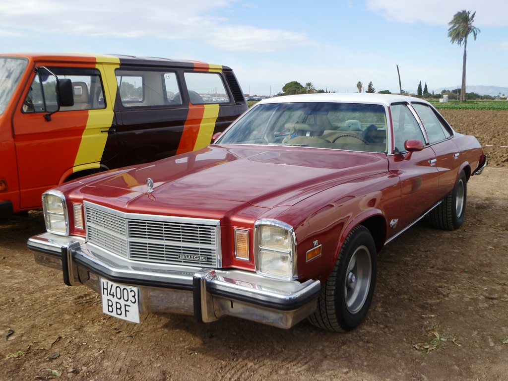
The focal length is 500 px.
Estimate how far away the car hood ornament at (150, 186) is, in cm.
259.0
